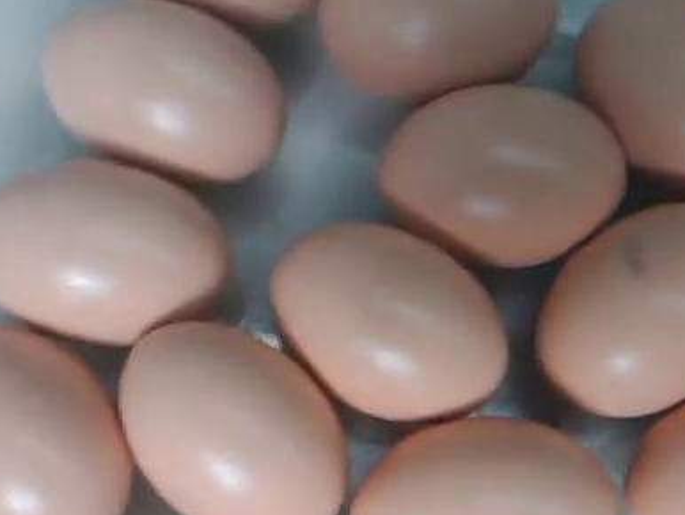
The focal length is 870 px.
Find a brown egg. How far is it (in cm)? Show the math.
Pixel: (504, 171)
Endpoints: (409, 117), (599, 223)
Size in pixels = sqrt((599 - 409)^2 + (223 - 117)^2) = 218 px
True size: about 4.9 cm
Distance = focal length * true size / size in pixels = 870 * 4.9 / 218 = 19.6 cm
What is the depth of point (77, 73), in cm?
19.4
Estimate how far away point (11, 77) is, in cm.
24.1
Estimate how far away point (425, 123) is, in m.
0.20
